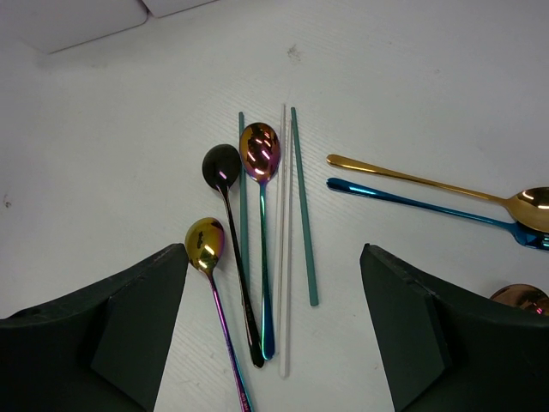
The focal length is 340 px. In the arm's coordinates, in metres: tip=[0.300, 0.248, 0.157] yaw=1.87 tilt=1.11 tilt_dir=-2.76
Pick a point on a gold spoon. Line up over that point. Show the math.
Gold spoon: at (403, 176)
Going straight down, the gripper lands at: (304, 271)
Offset right in the picture ≈ 0.089 m
Offset up in the picture ≈ 0.081 m
Picture right, in the arm's axes = (cos(yaw), sin(yaw)) = (cos(1.87), sin(1.87)) = (-0.295, 0.956)
Picture up, in the arm's axes = (-sin(yaw), cos(yaw)) = (-0.956, -0.295)
Move = offset right × picture right + offset up × picture up = 0.089 × (-0.295, 0.956) + 0.081 × (-0.956, -0.295) = (-0.104, 0.061) m
New position = tip + move = (0.300, 0.248) + (-0.104, 0.061) = (0.196, 0.309) m
Distance to move = √((-0.104)² + 0.061²) = 0.121 m
Already lined up (within 0.02 m)? 0.121 ≥ 0.02, so no
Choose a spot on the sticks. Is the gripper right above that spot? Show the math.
Sticks: at (304, 206)
Going straight down, the gripper lands at: (304, 271)
Offset right in the picture ≈ 0.001 m
Offset up in the picture ≈ 0.058 m
Picture right, in the arm's axes = (cos(yaw), sin(yaw)) = (cos(1.87), sin(1.87)) = (-0.295, 0.956)
Picture up, in the arm's axes = (-sin(yaw), cos(yaw)) = (-0.956, -0.295)
Move = offset right × picture right + offset up × picture up = 0.001 × (-0.295, 0.956) + 0.058 × (-0.956, -0.295) = (-0.056, -0.016) m
New position = tip + move = (0.300, 0.248) + (-0.056, -0.016) = (0.244, 0.232) m
Distance to move = √((-0.056)² + (-0.016)²) = 0.058 m
Lined up (within 0.02 m)? 0.058 ≥ 0.02, so no
